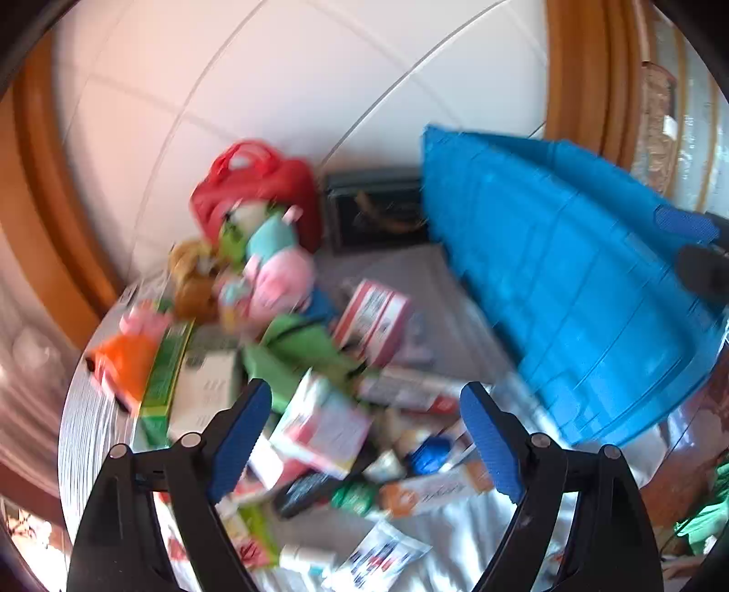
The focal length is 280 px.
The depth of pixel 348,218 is 59 centimetres.
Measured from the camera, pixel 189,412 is 25 centimetres away.
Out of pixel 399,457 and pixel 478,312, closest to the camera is pixel 399,457.
